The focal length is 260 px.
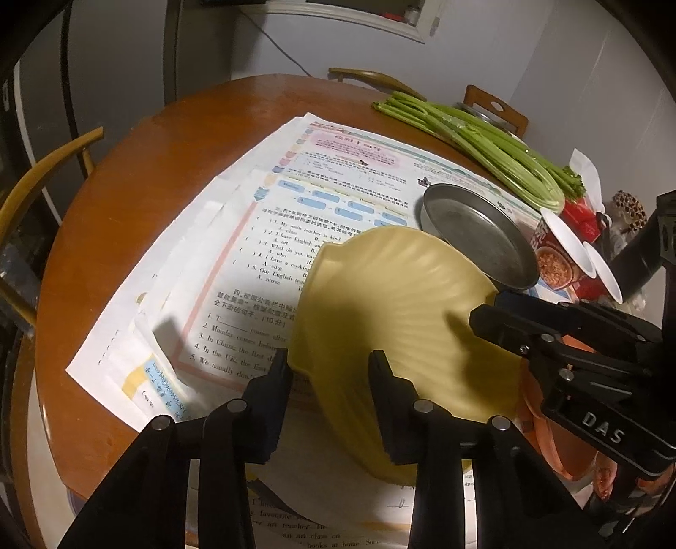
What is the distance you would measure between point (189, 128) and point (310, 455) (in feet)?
1.193

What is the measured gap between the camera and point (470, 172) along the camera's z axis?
0.332m

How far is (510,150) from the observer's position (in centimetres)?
34.2

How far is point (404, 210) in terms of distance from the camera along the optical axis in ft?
0.740

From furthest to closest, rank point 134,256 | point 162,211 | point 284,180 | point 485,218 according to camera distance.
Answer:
point 485,218 > point 284,180 > point 162,211 > point 134,256

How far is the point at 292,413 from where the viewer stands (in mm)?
115

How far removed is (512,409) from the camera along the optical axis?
0.115 meters

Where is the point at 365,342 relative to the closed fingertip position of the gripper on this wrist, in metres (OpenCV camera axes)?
(0.017, -0.006, 0.005)

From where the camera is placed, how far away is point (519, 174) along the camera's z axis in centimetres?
32.9

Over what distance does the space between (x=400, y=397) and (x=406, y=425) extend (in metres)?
0.012

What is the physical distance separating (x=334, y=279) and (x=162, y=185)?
181mm

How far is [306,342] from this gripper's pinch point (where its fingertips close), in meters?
0.023

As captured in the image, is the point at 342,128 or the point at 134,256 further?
the point at 342,128

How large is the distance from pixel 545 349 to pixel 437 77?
4.906ft

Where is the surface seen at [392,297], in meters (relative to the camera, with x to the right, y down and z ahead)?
(0.036, 0.005, 0.156)

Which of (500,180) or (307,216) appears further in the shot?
(500,180)

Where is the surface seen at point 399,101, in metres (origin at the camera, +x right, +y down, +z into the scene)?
(0.127, -0.358, 0.394)

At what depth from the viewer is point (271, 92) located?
37.7 cm

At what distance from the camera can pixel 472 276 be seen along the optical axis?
0.163m

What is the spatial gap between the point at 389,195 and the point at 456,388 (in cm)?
18.1

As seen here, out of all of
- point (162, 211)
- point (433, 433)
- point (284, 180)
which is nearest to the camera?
point (433, 433)

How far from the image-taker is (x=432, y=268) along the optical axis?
0.167 m

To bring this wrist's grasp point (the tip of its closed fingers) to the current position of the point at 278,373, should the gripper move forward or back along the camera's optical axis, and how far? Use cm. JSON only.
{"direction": "back", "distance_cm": 3.5}

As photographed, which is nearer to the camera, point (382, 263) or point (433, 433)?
point (433, 433)

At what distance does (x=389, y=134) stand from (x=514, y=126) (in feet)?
4.086

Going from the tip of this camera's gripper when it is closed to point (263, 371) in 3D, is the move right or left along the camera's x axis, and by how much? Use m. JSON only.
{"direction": "left", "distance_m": 0.035}

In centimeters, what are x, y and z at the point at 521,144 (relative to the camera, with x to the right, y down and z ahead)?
(39.4, -30.2, 37.5)
